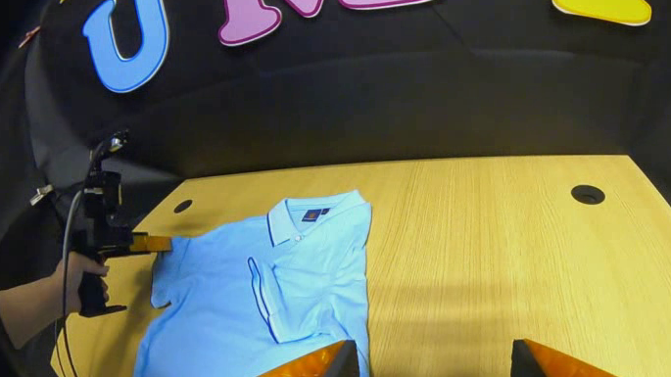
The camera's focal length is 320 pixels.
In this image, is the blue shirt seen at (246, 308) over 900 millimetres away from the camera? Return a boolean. False
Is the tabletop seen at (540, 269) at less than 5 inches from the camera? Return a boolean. False
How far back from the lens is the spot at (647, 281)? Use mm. Roughly 201 millimetres
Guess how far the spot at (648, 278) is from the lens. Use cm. Roughly 20.3 centimetres
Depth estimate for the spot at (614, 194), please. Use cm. Roughly 33.8 centimetres
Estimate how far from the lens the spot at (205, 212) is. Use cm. Roughly 66.5 centimetres
